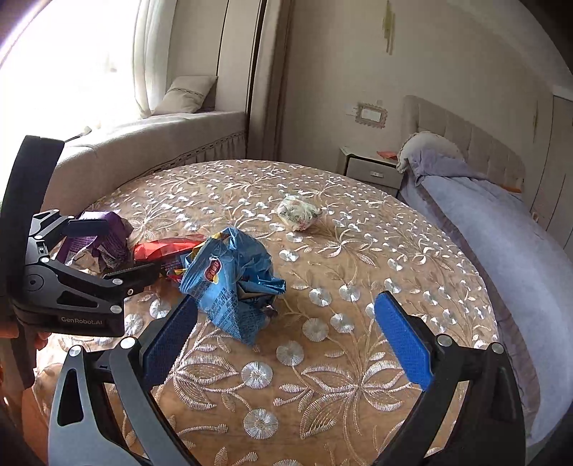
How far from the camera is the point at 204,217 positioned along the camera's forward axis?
324 millimetres

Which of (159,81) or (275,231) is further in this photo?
(159,81)

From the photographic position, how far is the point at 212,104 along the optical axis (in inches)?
51.00

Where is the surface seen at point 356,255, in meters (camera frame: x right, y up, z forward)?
(0.095, -0.026, 0.289)

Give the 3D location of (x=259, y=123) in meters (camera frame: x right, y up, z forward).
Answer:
(-0.171, 0.730, 1.296)

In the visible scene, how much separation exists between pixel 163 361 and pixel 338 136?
1925 mm

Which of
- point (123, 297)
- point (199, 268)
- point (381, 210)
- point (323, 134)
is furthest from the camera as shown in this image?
point (323, 134)

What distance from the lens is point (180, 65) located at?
1154mm

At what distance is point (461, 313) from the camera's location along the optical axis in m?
0.20

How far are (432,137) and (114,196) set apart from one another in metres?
1.88

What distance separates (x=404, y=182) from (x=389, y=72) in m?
0.98

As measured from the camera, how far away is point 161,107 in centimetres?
114.7

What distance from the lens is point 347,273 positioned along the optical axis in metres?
0.26

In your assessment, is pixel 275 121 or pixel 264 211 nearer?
pixel 264 211

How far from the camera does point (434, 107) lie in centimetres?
135.2

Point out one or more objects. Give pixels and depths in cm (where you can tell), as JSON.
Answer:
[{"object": "blue snack bag", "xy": [233, 283], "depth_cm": 14.4}, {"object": "crumpled white paper ball", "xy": [299, 213], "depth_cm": 30.5}, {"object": "round desk", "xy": [358, 251], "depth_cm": 29.7}, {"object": "bed", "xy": [501, 251]}]

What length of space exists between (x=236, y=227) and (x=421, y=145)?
1.55 meters

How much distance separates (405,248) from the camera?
316 millimetres
